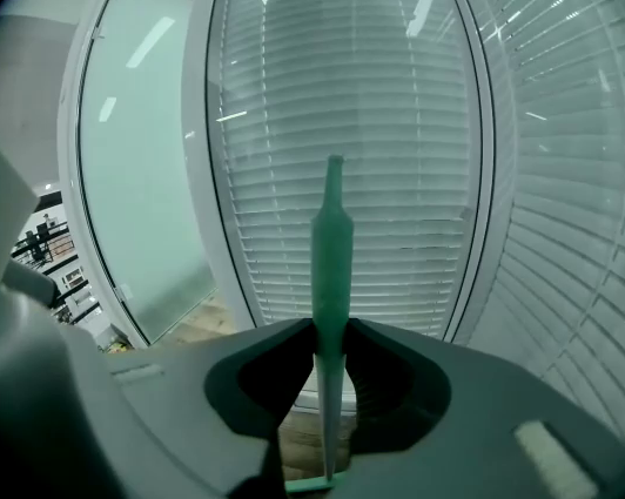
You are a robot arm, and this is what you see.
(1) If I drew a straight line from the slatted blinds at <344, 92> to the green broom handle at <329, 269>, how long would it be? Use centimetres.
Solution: I'd say 24.7 cm.
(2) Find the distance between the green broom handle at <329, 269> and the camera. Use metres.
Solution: Roughly 0.089 m.
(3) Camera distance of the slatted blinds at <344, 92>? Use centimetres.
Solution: Looks like 18.7 cm.
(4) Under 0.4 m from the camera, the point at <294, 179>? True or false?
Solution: True.
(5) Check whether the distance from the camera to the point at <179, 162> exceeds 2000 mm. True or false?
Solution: False.
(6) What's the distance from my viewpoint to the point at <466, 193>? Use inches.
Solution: It's about 7.8 in away.
